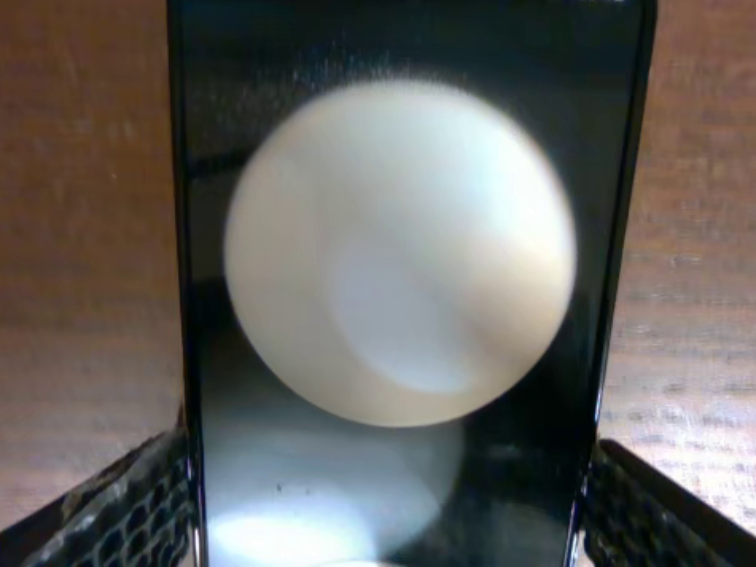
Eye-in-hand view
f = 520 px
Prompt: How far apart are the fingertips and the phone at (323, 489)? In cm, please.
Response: 1.3

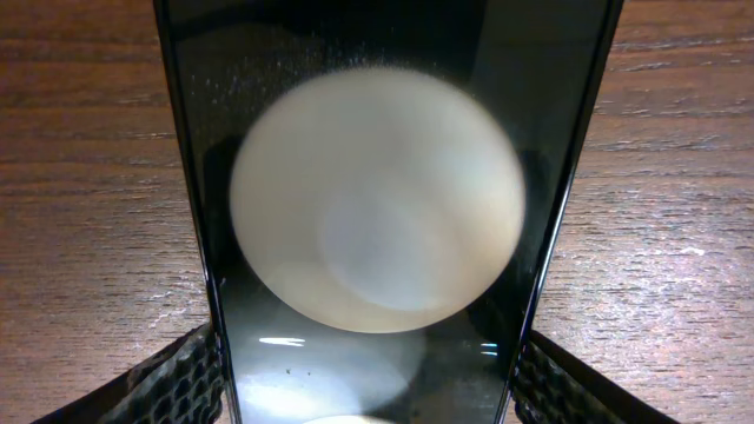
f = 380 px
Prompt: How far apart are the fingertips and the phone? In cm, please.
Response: 7.3

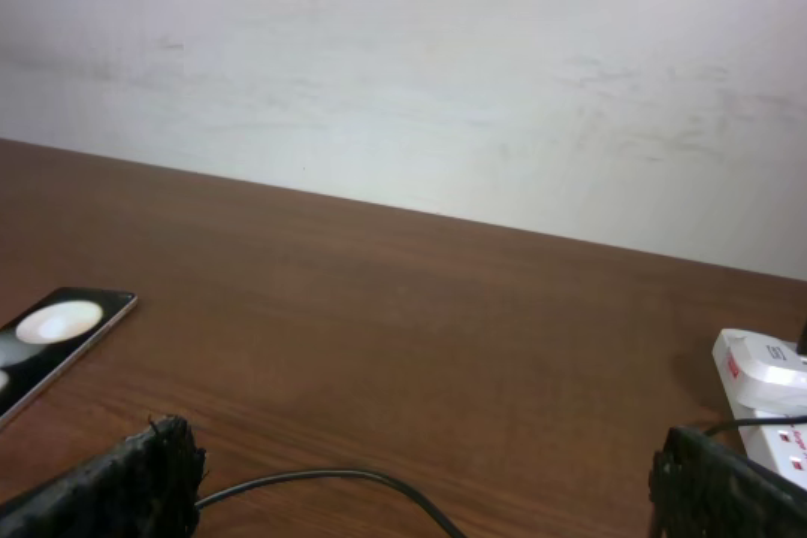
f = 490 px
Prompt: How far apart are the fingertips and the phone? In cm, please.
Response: 38.2

